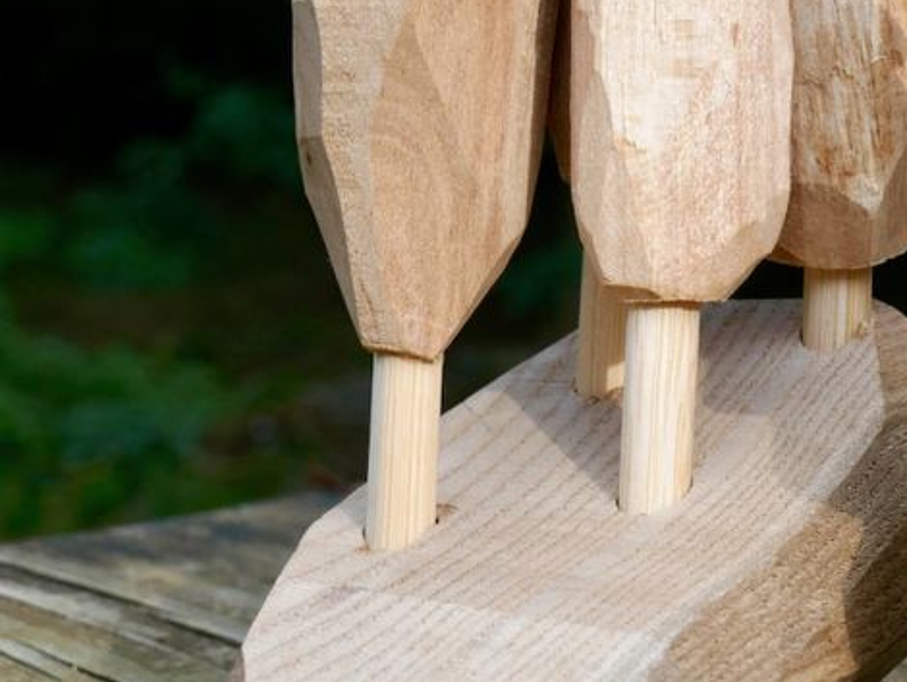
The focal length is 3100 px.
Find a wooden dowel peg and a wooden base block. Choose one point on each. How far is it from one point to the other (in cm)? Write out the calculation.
Wooden dowel peg: pixel (659, 404), depth ~ 35.2 cm
Wooden base block: pixel (601, 619), depth ~ 33.4 cm
Offset in the image plane ~ 2.2 cm
Depth offset = 35.2 - 33.4 = 1.8 cm
Total distance = sqrt(offset in the image plane**2 + depth offset**2) = sqrt(2.2**2 + 1.8**2) = 2.8 cm
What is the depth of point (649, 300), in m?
0.351
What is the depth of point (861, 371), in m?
0.369
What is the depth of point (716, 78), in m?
0.346
